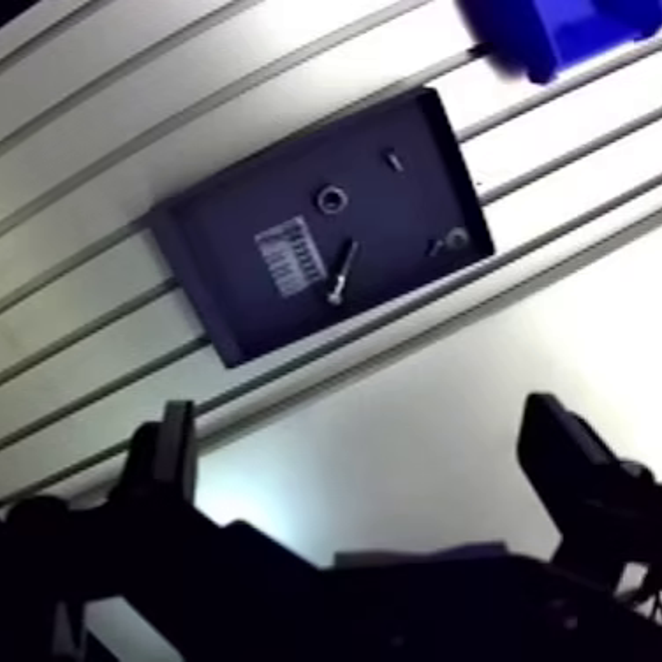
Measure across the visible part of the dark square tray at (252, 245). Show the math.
True span ≈ 21.0 cm
Edge pixels: (183, 286), (463, 166)
Span in the image = √((463 - 183)² + (286 - 166)²) = 305 px
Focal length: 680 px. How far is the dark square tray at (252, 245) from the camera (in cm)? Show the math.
Depth = focal length · true span / span in the image = 680 · 21.0 / 305 = 46.8 cm
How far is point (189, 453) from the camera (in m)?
0.146
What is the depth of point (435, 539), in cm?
57.3
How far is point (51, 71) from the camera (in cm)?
42.5
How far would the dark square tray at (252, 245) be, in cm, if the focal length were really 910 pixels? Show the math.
Depth = focal length · true span / span in the image = 910 · 21.0 / 305 = 62.7 cm
